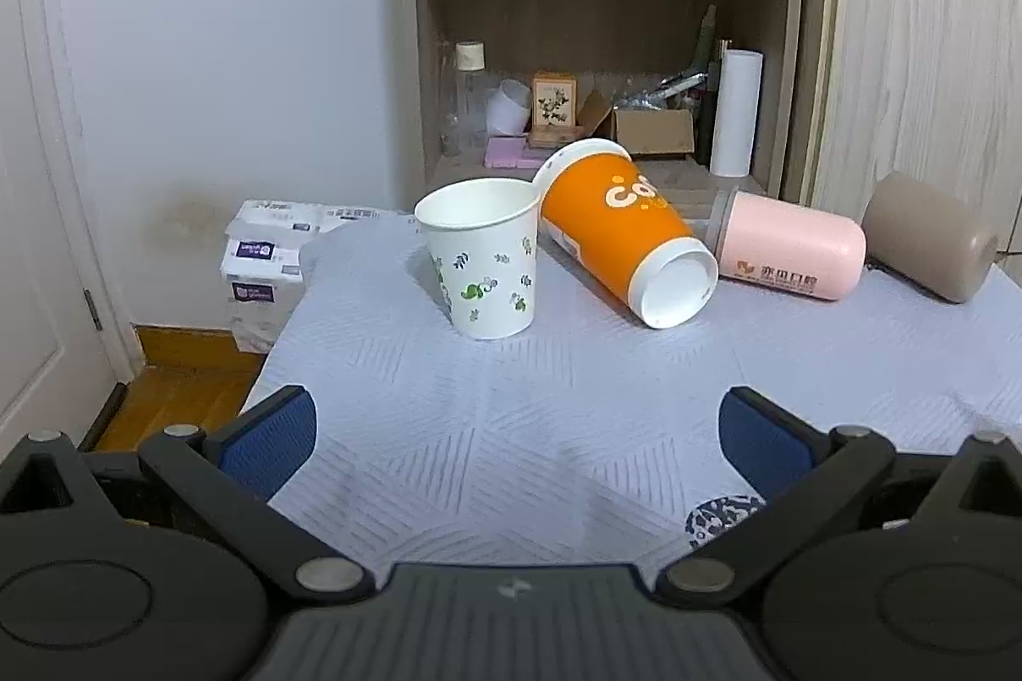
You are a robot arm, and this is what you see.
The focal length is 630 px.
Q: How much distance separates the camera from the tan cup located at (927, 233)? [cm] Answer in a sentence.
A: The tan cup located at (927, 233) lies at roughly 40.6 cm from the camera.
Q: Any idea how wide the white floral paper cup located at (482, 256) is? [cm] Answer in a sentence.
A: The white floral paper cup located at (482, 256) is approximately 6.1 cm in width.
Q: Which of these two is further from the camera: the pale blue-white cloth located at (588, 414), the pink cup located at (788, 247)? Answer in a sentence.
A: Of the pale blue-white cloth located at (588, 414) and the pink cup located at (788, 247), the camera is farther from the pink cup.
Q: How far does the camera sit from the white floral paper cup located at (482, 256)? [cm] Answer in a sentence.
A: In camera coordinates, the white floral paper cup located at (482, 256) has a depth of 34.9 cm.
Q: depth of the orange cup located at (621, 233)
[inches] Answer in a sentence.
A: The orange cup located at (621, 233) has a depth from the camera of 15.4 in.
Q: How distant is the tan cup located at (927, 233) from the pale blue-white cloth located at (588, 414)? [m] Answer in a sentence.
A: distance from the pale blue-white cloth located at (588, 414) to the tan cup located at (927, 233) is roughly 0.305 m
